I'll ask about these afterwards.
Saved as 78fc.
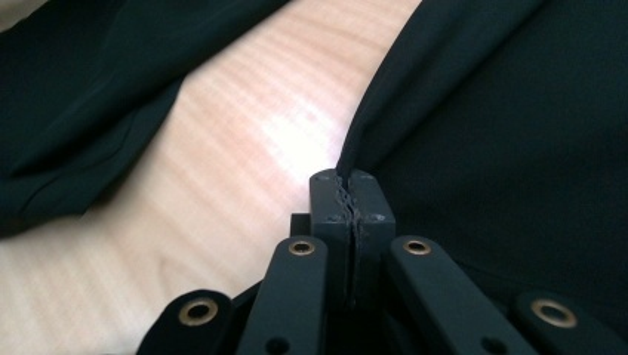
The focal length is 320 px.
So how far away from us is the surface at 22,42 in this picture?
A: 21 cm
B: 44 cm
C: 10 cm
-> A
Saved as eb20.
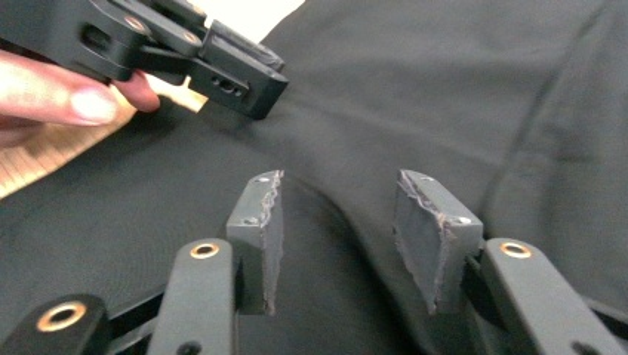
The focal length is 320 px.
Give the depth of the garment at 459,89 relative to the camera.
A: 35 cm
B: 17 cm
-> B
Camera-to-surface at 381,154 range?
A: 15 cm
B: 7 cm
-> A
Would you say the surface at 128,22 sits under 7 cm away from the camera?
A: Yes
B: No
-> B
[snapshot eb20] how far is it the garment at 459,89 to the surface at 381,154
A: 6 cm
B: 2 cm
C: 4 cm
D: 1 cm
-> A
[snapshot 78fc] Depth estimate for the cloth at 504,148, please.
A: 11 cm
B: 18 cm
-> A
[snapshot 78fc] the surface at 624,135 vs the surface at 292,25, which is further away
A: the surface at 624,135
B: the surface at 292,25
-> B
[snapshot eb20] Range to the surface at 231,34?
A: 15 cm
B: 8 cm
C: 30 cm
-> A
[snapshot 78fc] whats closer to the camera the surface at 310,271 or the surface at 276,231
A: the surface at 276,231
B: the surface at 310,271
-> B
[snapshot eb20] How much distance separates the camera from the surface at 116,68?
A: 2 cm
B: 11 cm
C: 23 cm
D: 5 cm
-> B
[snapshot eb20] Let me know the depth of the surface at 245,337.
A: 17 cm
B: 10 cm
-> B
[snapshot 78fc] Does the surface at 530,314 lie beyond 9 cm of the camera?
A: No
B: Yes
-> A
